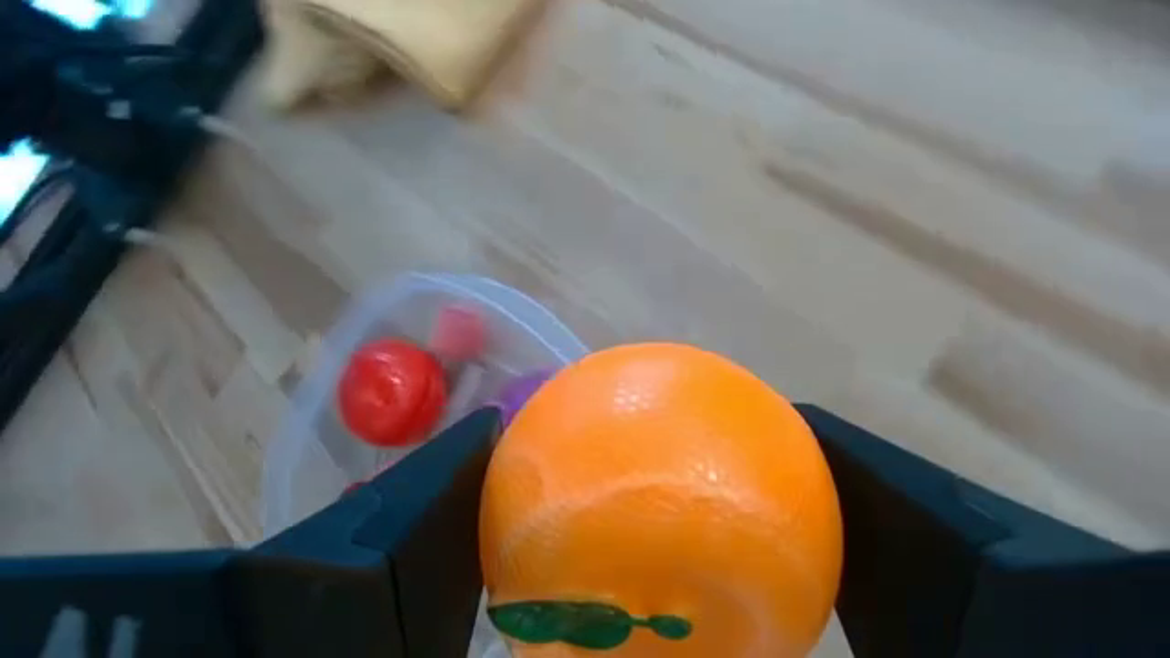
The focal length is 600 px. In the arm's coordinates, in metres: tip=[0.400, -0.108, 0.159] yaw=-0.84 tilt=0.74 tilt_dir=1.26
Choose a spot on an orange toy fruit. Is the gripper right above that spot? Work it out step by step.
Orange toy fruit: pixel (660, 494)
Going straight down, the gripper lands at: (653, 433)
Offset right in the picture ≈ 0.013 m
Offset up in the picture ≈ -0.011 m
Picture right, in the arm's axes = (cos(yaw), sin(yaw)) = (cos(-0.84), sin(-0.84)) = (0.667, -0.745)
Picture up, in the arm's axes = (-sin(yaw), cos(yaw)) = (0.745, 0.667)
Move = offset right × picture right + offset up × picture up = 0.013 × (0.667, -0.745) + (-0.011) × (0.745, 0.667) = (0.000, -0.017) m
Target = tip + move = (0.400, -0.108) + (0.000, -0.017) = (0.400, -0.125) m
Distance to move = √(0.000² + (-0.017)²) = 0.017 m
Lined up (within 0.02 m)? 0.017 < 0.02, so yes
